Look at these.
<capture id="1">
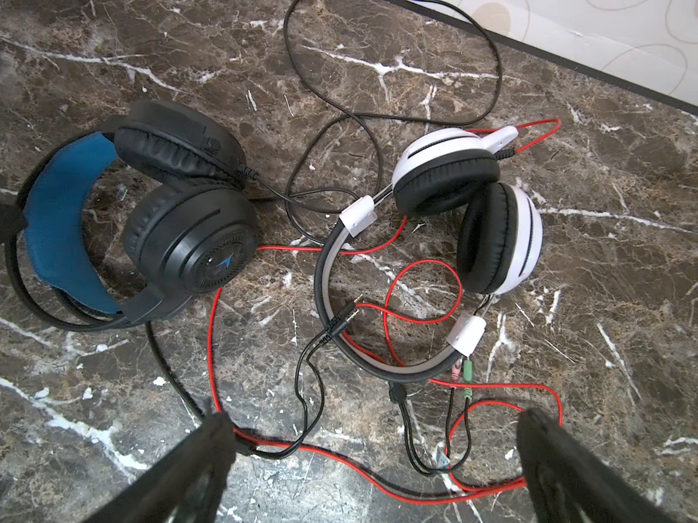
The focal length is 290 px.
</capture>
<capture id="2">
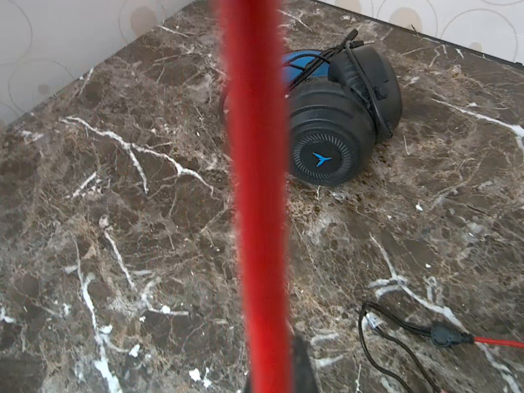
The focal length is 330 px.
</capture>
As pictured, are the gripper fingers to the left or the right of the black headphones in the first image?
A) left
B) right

B

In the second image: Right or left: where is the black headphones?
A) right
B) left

A

